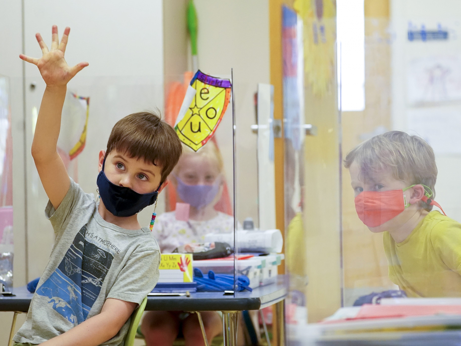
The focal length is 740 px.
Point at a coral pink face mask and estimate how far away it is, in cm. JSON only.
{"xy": [385, 205], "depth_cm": 151.8}
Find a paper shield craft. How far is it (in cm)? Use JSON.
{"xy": [202, 109], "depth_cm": 188.0}
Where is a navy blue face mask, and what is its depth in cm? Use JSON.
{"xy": [122, 197], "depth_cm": 146.8}
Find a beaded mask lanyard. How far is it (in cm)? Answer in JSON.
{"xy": [153, 217], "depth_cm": 155.5}
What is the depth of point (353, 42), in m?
1.56
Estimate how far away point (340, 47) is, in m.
1.57
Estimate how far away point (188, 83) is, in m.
1.89
